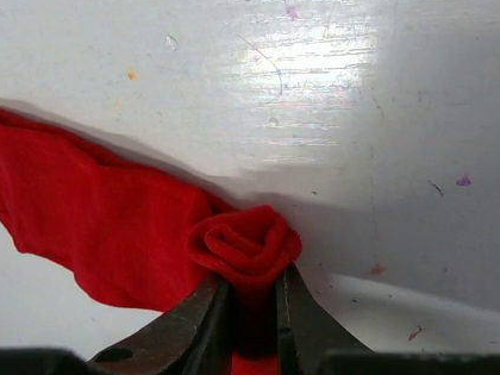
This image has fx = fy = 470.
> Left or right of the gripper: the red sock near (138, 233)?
left
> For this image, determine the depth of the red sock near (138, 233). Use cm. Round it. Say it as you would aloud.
eighteen centimetres
